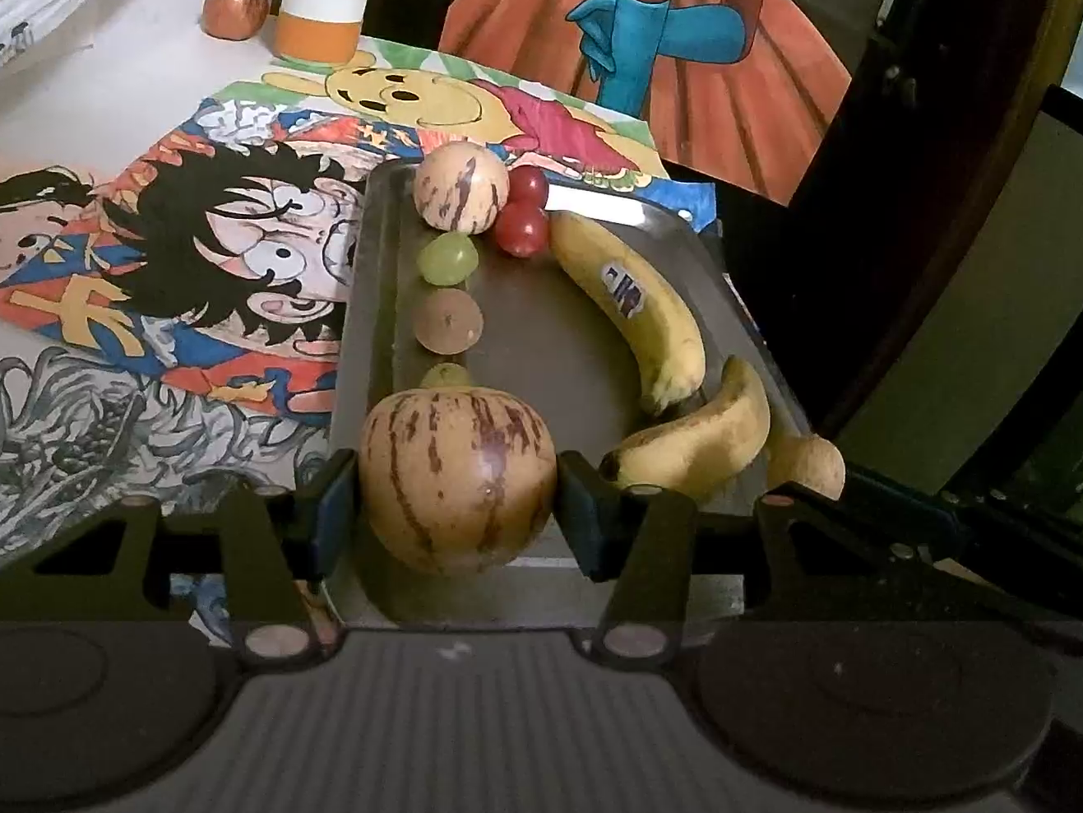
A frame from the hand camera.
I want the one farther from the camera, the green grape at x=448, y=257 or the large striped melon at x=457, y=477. the green grape
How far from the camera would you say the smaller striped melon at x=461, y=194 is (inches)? approximately 11.8 in
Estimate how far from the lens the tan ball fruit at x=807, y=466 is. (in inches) approximately 6.3 in
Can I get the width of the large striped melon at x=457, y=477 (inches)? approximately 1.8 in
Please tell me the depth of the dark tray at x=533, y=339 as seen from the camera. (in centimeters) approximately 26.7 cm
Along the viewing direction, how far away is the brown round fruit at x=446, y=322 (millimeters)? approximately 236 mm
